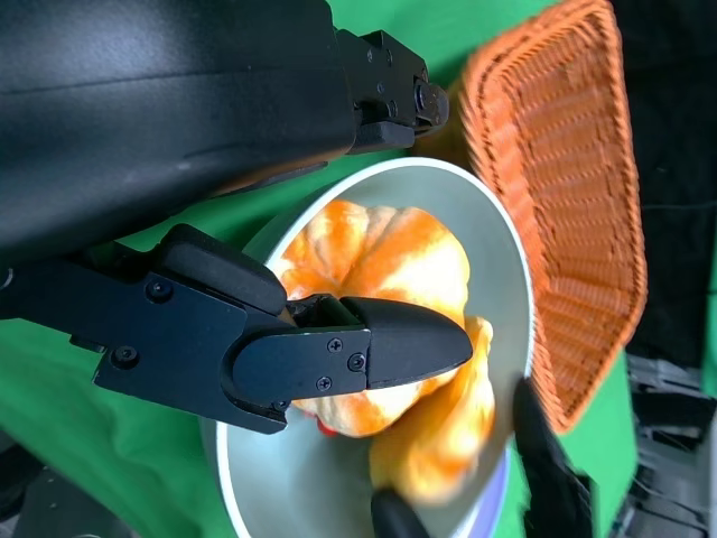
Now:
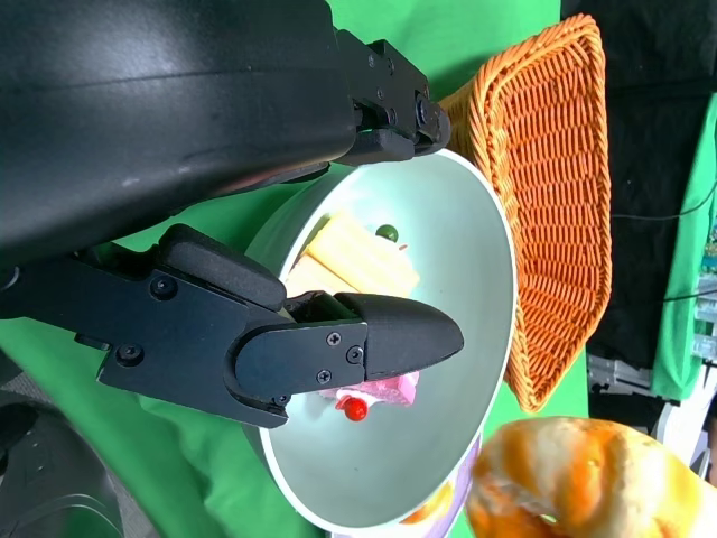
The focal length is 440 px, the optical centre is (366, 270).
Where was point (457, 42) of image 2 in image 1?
[452, 34]
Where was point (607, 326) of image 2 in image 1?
[649, 325]
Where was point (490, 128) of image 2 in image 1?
[486, 123]
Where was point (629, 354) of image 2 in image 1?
[674, 353]
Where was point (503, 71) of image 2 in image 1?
[497, 58]
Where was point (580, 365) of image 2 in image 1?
[619, 370]
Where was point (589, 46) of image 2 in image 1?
[599, 24]
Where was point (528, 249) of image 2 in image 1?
[549, 250]
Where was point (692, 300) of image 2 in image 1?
out of view
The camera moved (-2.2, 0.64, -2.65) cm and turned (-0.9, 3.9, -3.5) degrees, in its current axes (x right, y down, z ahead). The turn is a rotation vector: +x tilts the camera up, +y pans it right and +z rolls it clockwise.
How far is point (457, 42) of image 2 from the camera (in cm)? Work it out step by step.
Same point in image 1: (452, 34)
Lens distortion: small
Without the rotation = (452, 34) rotated by (0.9, -3.9, 3.5) degrees = (436, 33)
Shift in x = 436 - 457 = -21 px
Pixels from centre = 436 - 366 = 70 px
Depth = (focal length × move right - pixels from centre × move ahead) / shift = (440 × (-2.2) - 70 × (-2.65)) / (-21) = (-968 - (-185.5)) / (-21) = -782.5 / (-21) = 37.3 cm
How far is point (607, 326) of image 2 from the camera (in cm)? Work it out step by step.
Same point in image 1: (649, 325)
Lens distortion: small
Without the rotation = (649, 325) rotated by (0.9, -3.9, 3.5) degrees = (604, 332)
Shift in y = 332 - 326 = 6 px, too small to triangulate
Depth ≈ 97.4 cm
